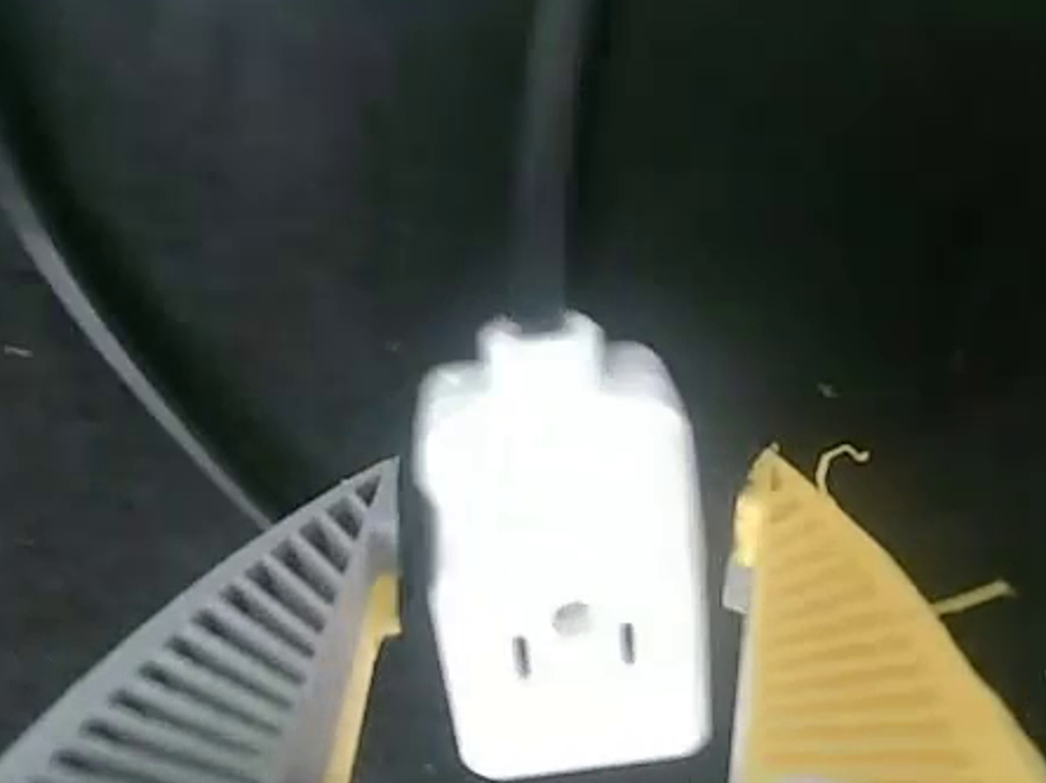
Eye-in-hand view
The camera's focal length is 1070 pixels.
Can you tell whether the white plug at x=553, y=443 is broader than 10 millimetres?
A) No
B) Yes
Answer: B)
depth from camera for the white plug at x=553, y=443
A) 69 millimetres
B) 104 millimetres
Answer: B)
